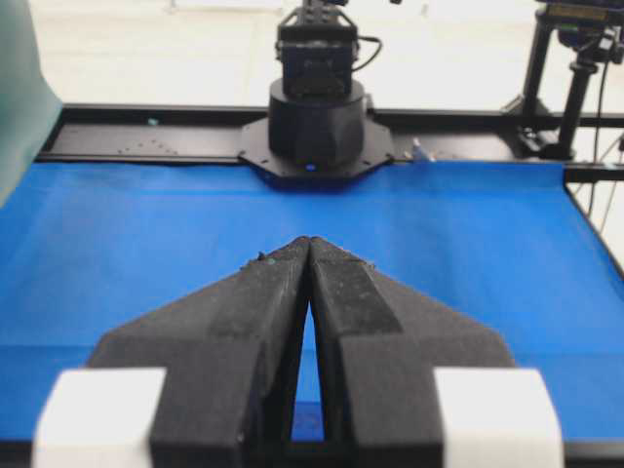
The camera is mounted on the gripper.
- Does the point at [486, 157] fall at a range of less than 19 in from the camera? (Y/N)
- N
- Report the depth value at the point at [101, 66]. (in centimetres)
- 256.3 cm
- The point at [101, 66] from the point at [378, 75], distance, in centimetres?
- 114.0 cm
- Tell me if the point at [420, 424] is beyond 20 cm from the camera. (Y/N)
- N
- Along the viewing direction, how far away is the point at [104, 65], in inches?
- 101.3 in
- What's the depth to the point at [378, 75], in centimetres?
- 243.1 cm
